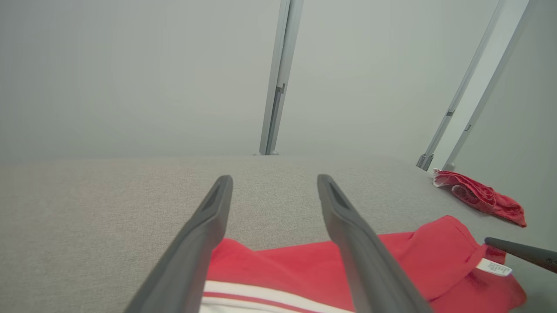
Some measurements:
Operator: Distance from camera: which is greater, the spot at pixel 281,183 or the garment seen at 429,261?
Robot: The spot at pixel 281,183.
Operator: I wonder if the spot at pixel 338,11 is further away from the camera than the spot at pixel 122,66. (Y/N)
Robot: Y.
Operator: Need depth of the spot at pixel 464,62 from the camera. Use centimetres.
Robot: Approximately 97.3cm.
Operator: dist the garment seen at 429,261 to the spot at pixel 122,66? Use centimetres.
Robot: Approximately 75.0cm.
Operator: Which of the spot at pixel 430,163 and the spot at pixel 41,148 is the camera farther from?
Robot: The spot at pixel 430,163.
